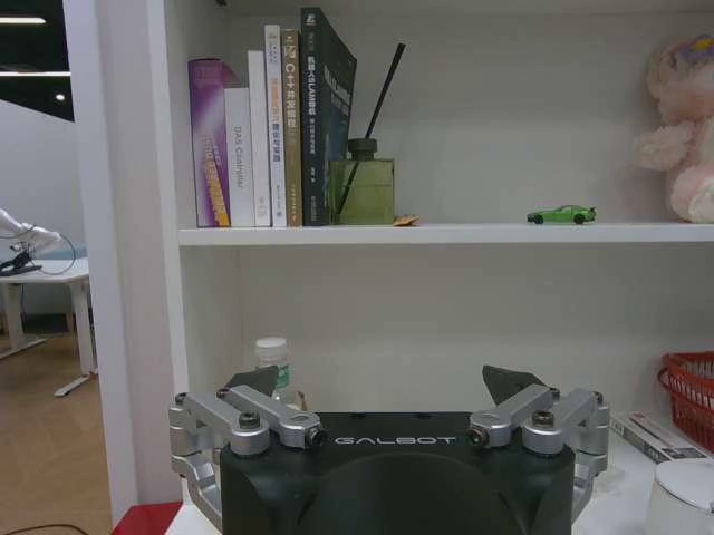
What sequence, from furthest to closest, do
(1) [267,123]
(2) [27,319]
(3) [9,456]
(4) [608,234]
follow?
(2) [27,319] > (3) [9,456] > (1) [267,123] > (4) [608,234]

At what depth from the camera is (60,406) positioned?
253.1cm

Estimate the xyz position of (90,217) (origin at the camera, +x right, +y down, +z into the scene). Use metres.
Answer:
(-0.424, -0.088, 0.689)

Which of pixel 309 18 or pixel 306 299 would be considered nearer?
pixel 309 18

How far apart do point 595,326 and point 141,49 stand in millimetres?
880

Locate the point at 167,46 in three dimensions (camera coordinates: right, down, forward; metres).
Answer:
(-0.208, -0.247, 0.473)

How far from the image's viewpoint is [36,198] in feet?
13.65

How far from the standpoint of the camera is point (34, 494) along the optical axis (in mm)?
1766

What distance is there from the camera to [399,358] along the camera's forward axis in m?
0.76

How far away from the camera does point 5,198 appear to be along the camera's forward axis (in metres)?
3.84

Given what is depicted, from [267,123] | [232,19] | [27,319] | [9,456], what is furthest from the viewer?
[27,319]

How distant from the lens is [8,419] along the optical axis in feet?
7.84

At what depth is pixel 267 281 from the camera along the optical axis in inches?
29.36

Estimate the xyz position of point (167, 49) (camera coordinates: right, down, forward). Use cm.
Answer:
(-20.8, -24.4, 47.3)

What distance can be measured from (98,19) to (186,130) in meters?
0.36

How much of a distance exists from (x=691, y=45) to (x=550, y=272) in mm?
384

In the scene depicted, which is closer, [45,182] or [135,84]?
[135,84]

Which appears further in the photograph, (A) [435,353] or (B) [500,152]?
(A) [435,353]

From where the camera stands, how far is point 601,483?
1.918ft

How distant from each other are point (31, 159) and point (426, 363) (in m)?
4.82

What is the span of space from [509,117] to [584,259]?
268 millimetres

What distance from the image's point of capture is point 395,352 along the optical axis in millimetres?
761

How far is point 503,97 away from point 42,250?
2.98m
